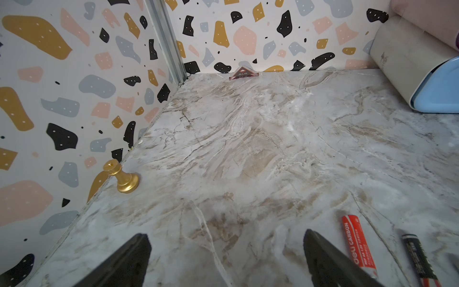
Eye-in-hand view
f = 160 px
Operator: How far must I push the gripper forward so the fingertips line up with the small gold knob @ (x=122, y=176)?
Options: 25 cm | 52 cm | 12 cm | 109 cm
Robot: 12 cm
Operator: I need to line up with the small gold knob @ (x=122, y=176). How far sideways?
Options: left by 14 cm | right by 14 cm
Robot: left by 14 cm
